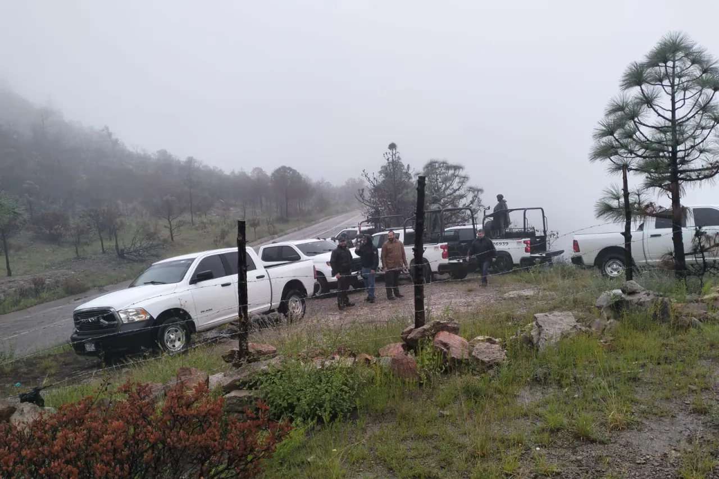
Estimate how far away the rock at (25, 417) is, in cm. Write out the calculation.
Edge pixels: (17, 429), (42, 408)
Physical size ~ 25.8 cm
Size in pixels = sqrt((42 - 17)**2 + (429 - 408)**2) = 33 px
Focal length ~ 490 px
Depth = focal length * physical size / size in pixels = 490 * 25.8 / 33 = 383.1 cm
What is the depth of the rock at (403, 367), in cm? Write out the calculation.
Edge pixels: (390, 367), (418, 367)
Physical size ~ 26.7 cm
Size in pixels = 418 - 390 = 28 px
Depth = focal length * physical size / size in pixels = 490 * 26.7 / 28 = 467.2 cm
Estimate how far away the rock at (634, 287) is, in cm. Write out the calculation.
Edge pixels: (622, 293), (644, 288)
Physical size ~ 31.3 cm
Size in pixels = sqrt((644 - 622)**2 + (293 - 288)**2) = 23 px
Depth = focal length * physical size / size in pixels = 490 * 31.3 / 23 = 666.8 cm
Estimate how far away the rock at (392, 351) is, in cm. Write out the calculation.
Edge pixels: (378, 353), (403, 347)
Physical size ~ 28.0 cm
Size in pixels = sqrt((403 - 378)**2 + (353 - 347)**2) = 26 px
Depth = focal length * physical size / size in pixels = 490 * 28.0 / 26 = 527.7 cm
